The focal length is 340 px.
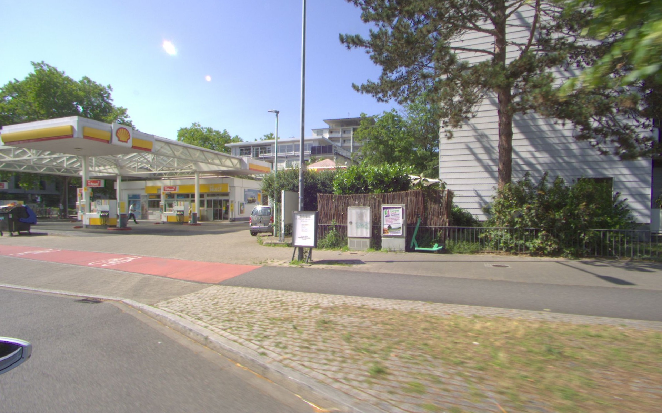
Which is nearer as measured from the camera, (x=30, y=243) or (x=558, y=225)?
(x=558, y=225)

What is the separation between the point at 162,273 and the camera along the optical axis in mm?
8070

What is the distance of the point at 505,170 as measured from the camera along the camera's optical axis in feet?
41.7

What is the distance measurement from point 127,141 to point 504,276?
68.8ft

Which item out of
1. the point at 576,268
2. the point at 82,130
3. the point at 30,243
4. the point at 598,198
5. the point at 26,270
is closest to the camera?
the point at 576,268

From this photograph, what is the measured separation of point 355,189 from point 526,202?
5524mm

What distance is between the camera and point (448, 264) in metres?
8.53

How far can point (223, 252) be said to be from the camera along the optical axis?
1131 cm

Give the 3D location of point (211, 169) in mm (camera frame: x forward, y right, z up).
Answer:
(33529, -11909, 4104)

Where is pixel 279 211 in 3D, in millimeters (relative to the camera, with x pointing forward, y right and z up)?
(15402, -2359, 37)

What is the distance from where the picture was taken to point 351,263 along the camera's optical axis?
8.98m

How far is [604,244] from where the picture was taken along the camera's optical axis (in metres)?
9.33

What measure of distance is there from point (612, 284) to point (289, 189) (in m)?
10.9

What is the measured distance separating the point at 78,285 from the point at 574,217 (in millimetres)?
12748

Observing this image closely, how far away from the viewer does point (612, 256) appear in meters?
9.37

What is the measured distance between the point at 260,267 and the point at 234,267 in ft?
2.39

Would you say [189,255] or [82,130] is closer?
[189,255]

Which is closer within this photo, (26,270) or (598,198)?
(26,270)

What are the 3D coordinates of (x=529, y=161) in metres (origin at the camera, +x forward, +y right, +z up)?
(14.72, 8.59, 2.13)

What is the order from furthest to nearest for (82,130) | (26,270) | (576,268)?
(82,130) > (26,270) > (576,268)

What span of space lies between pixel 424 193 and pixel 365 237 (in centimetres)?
232

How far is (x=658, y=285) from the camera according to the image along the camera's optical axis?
21.3 feet

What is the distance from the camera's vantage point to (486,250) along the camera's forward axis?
10321 millimetres
